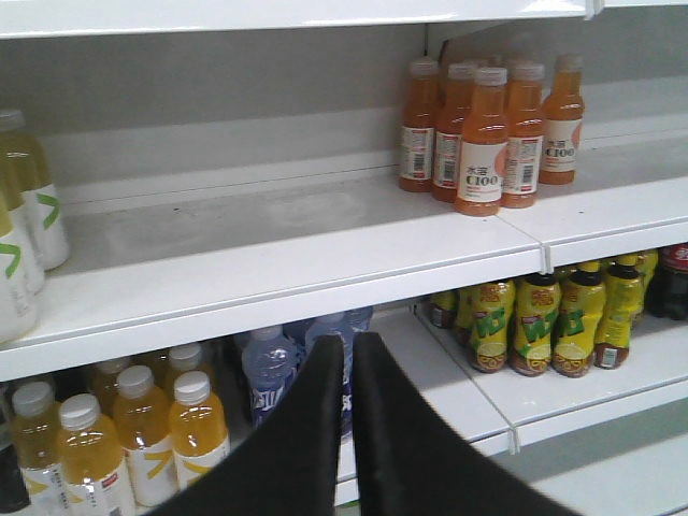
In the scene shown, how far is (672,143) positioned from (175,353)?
3.285 feet

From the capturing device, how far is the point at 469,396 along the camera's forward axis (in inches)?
33.58

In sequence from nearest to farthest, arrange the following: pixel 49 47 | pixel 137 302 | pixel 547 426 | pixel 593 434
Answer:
pixel 137 302, pixel 49 47, pixel 547 426, pixel 593 434

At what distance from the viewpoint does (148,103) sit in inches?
29.82

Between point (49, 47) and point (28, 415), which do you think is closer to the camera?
point (28, 415)

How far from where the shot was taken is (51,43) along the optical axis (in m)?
0.686

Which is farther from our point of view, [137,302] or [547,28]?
[547,28]

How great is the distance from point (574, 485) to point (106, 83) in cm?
104.9

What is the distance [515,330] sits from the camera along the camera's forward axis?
2.857ft

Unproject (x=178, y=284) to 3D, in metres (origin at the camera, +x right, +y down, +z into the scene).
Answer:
(-0.184, 0.049, 0.602)

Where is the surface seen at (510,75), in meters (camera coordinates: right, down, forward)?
(0.230, -0.228, 0.737)

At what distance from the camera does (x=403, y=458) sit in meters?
0.071

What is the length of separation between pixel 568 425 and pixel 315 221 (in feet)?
1.627

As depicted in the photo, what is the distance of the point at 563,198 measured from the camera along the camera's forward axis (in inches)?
31.86

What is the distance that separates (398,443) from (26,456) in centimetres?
66.8

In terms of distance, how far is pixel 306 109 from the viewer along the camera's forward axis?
839 mm

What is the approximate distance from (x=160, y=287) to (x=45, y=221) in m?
0.145

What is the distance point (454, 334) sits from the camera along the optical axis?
976 millimetres

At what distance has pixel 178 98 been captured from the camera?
76.8 centimetres

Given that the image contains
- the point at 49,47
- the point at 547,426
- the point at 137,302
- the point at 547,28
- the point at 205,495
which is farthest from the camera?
the point at 547,28

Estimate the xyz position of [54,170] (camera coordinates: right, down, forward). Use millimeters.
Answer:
(-402, -99, 749)

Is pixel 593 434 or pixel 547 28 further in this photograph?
pixel 593 434

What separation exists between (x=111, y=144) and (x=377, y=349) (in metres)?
0.755
